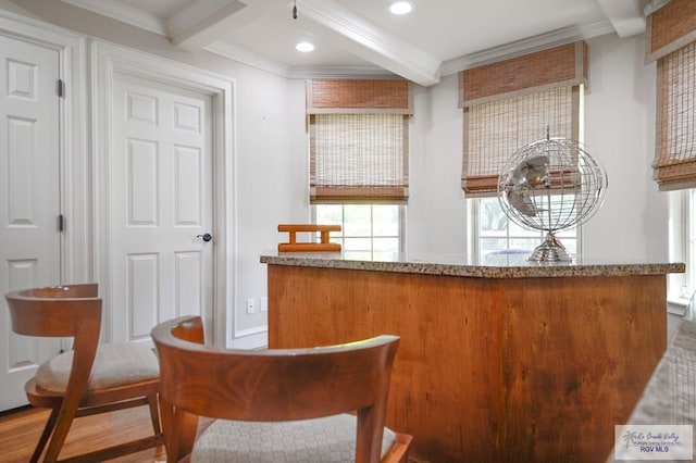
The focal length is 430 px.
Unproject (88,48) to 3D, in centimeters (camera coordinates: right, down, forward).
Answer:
(-156, -110, 260)

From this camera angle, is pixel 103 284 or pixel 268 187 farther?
pixel 268 187

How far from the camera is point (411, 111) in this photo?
3.88 meters

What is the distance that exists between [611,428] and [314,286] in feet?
3.64

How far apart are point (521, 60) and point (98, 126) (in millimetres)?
3020

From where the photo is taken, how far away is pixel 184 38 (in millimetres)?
2879

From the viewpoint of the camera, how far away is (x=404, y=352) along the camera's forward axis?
1.50 meters

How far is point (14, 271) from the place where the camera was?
235 centimetres

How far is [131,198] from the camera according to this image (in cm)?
289

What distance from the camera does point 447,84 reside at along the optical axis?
12.5 feet

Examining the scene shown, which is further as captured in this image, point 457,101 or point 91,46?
point 457,101

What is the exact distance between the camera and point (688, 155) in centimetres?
241

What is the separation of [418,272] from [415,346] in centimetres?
26

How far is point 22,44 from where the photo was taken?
7.77ft

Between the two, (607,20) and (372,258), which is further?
(607,20)

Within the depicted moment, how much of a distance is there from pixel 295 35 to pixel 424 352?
2617 mm

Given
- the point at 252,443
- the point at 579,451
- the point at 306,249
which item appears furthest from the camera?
the point at 306,249

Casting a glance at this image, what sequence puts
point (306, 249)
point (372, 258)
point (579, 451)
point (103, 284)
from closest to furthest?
point (579, 451) < point (372, 258) < point (306, 249) < point (103, 284)

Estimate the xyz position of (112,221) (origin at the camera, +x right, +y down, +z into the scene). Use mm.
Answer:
(-1497, -66, 2758)

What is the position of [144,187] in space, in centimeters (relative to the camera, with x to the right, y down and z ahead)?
(-139, -30, 296)

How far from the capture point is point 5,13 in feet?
7.48

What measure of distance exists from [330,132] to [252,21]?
136 centimetres

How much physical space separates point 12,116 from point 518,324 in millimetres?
2694
